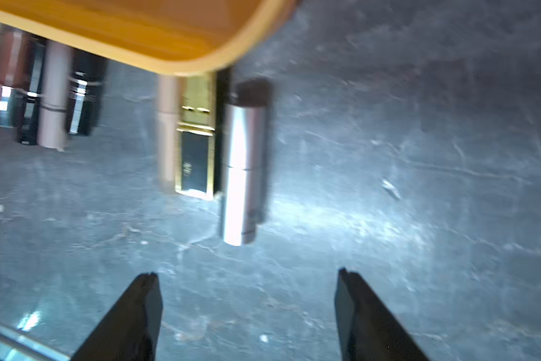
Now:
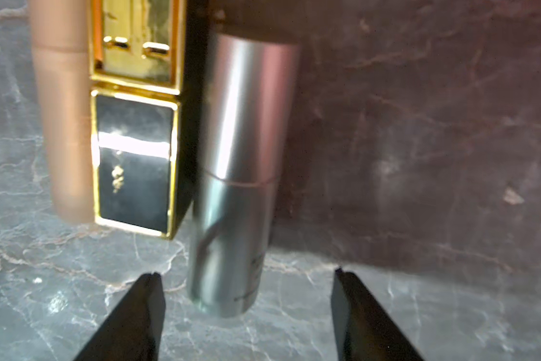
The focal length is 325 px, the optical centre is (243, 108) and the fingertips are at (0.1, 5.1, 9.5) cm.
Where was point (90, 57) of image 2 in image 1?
[178, 115]
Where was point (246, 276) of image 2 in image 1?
[247, 221]
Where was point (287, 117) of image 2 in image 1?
[262, 140]
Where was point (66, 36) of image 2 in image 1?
[170, 107]
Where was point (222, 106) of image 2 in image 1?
[230, 134]
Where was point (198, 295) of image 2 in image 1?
[223, 234]
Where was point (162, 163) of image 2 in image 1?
[206, 161]
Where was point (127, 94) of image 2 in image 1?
[193, 130]
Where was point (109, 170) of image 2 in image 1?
[184, 165]
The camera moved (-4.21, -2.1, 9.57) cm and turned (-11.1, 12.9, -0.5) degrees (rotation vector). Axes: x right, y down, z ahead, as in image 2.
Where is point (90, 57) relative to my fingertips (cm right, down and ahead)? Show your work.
In image 1: (178, 115)
Lens distortion: small
Without the rotation = (178, 115) rotated by (11.1, -12.9, 0.5) degrees = (95, 48)
Shift in y = 48 − 57 = -9 px, too small to triangulate
Depth ≈ 7.7 cm
Right of the camera = (x − centre x) × depth / focal length = (90 − 243) × 7.7 / 325 = -3.6 cm
Down from the camera = (y − centre y) × depth / focal length = (57 − 108) × 7.7 / 325 = -1.2 cm
Offset = (right, down, depth) − fingertips = (-3.6, -1.2, 7.7) − (0.1, 5.1, 9.5) = (-3.7, -6.3, -1.8) cm
Between the fingers? no
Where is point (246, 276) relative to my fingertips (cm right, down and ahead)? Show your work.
In image 1: (247, 221)
Lens distortion: small
Without the rotation = (247, 221) rotated by (11.1, -12.9, 0.5) degrees = (173, 155)
Shift in y = 155 − 276 = -121 px
Pixels from centre = 155 − 108 = 47 px
Depth = (focal length × move down − pixels from centre × move ahead) / shift = (325 × (-2.1) − 47 × 9.57) / (-121) = (-682.5 − 449.79) / (-121) = -1132.29 / (-121) = 9.4 cm
Right of the camera ≈ 0.1 cm
Down from the camera ≈ 4.5 cm
Offset = (right, down, depth) − fingertips = (0.1, 4.5, 9.4) − (0.1, 5.1, 9.5) = (0.0, -0.6, -0.1) cm
Between the fingers? yes
